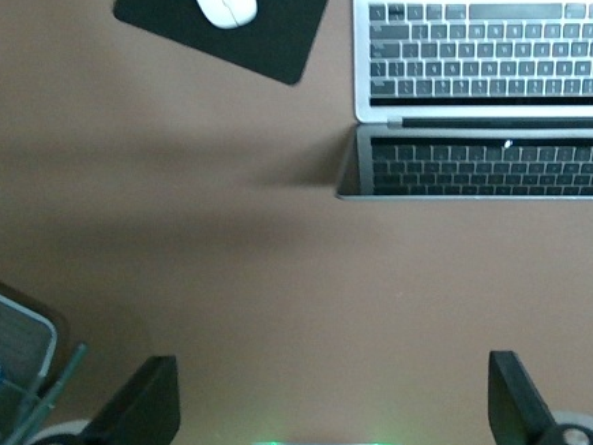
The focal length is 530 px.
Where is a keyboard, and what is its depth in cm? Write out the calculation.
Position in the image: (496, 53)
Opposite edges: (506, 3), (506, 103)
Size in pixels = 103 - 3 = 100 px
Actual size: about 9.8 cm
Depth = focal length * actual size / size in pixels = 530 * 9.8 / 100 = 51.9 cm
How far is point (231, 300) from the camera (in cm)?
61.3
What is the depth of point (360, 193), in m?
0.37
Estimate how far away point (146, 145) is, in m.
0.57
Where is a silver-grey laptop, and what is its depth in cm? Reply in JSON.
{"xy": [506, 17], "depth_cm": 52.1}
